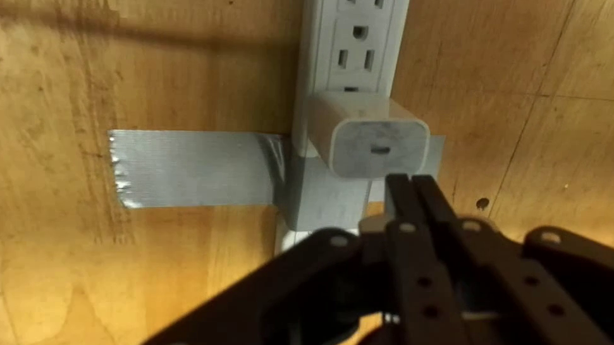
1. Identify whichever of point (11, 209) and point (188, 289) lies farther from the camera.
My answer is point (188, 289).
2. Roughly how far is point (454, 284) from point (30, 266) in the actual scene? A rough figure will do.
Roughly 26 cm.
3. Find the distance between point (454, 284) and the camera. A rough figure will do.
Depth: 12 cm.
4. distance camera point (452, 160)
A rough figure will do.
29 cm, roughly.
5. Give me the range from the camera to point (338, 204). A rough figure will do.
Somewhere near 26 cm.
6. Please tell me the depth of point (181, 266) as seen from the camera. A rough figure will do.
Depth: 30 cm.
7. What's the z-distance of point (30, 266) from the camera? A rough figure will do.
Around 28 cm.
